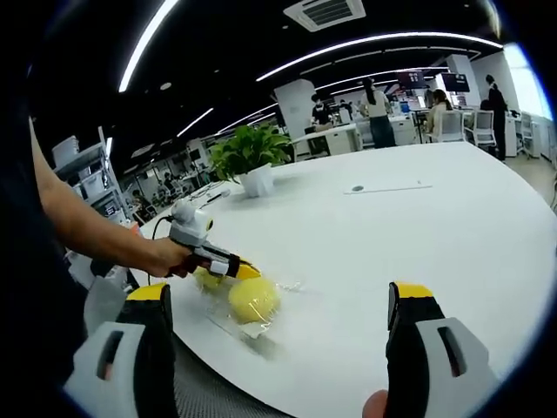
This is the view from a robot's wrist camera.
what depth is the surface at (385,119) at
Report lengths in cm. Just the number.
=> 210.7
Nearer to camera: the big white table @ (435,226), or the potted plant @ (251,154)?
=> big white table
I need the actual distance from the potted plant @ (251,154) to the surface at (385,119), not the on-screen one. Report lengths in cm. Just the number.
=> 237.2
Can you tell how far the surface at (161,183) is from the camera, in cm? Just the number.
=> 517.3
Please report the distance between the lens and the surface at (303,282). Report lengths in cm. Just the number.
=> 29.8
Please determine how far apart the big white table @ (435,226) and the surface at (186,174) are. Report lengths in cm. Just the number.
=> 643.8
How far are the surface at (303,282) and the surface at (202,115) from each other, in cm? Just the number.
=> 557.4
